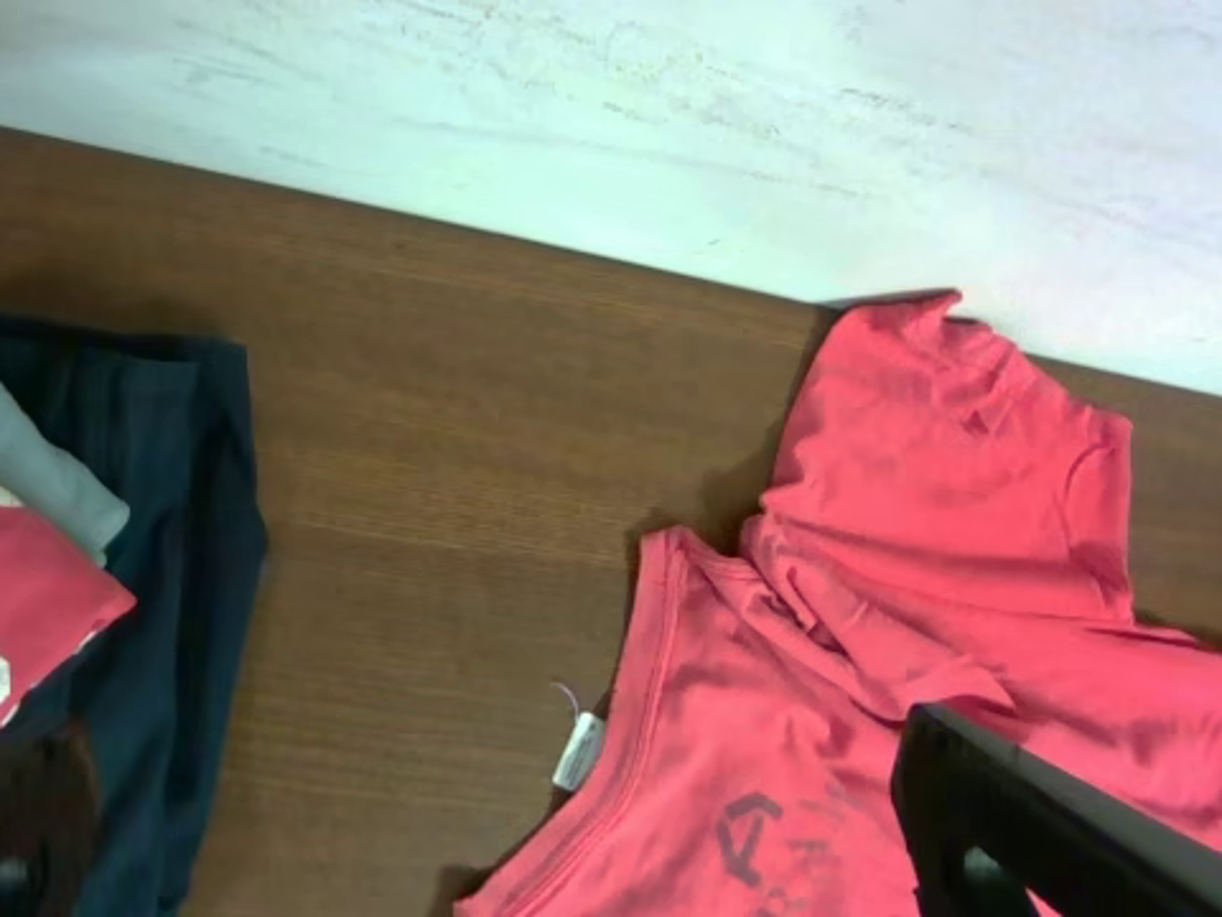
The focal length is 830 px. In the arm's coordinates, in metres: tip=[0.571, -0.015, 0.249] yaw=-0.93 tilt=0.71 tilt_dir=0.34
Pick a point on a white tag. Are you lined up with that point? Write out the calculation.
White tag: pixel (581, 752)
Going straight down, the gripper lands at: (344, 673)
Offset right in the picture ≈ 0.100 m
Offset up in the picture ≈ -0.033 m
Picture right, in the arm's axes = (cos(yaw), sin(yaw)) = (cos(-0.93), sin(-0.93)) = (0.598, -0.802)
Picture up, in the arm's axes = (-sin(yaw), cos(yaw)) = (0.802, 0.598)
Move = offset right × picture right + offset up × picture up = 0.100 × (0.598, -0.802) + (-0.033) × (0.802, 0.598) = (0.033, -0.100) m
New position = tip + move = (0.571, -0.015) + (0.033, -0.100) = (0.604, -0.115) m
Distance to move = √(0.033² + (-0.100)²) = 0.105 m
Lined up (within 0.02 m)? 0.105 ≥ 0.02, so no
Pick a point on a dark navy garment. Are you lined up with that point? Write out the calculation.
Dark navy garment: pixel (133, 403)
Going straight down, the gripper lands at: (344, 673)
Offset right in the picture ≈ -0.081 m
Offset up in the picture ≈ 0.093 m
Picture right, in the arm's axes = (cos(yaw), sin(yaw)) = (cos(-0.93), sin(-0.93)) = (0.598, -0.802)
Picture up, in the arm's axes = (-sin(yaw), cos(yaw)) = (0.802, 0.598)
Move = offset right × picture right + offset up × picture up = -0.081 × (0.598, -0.802) + 0.093 × (0.802, 0.598) = (0.026, 0.121) m
New position = tip + move = (0.571, -0.015) + (0.026, 0.121) = (0.597, 0.106) m
Distance to move = √(0.026² + 0.121²) = 0.124 m
Lined up (within 0.02 m)? 0.124 ≥ 0.02, so no
